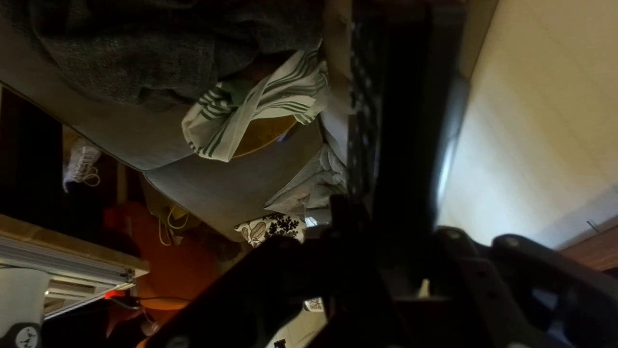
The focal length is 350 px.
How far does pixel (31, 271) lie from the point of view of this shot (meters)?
The depth of pixel (31, 271) is 0.610 m.
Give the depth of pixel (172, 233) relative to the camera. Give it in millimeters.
Relative to the camera, pixel (172, 233) sits at a depth of 1513 mm.
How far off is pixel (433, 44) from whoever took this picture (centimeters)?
Relative to the camera, pixel (433, 44) sits at a depth of 8.5 cm.
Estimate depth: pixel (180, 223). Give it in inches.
Measured from the camera, pixel (180, 223) is 57.8 in away.
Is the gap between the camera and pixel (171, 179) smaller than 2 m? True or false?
true
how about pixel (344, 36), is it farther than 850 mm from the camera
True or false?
false
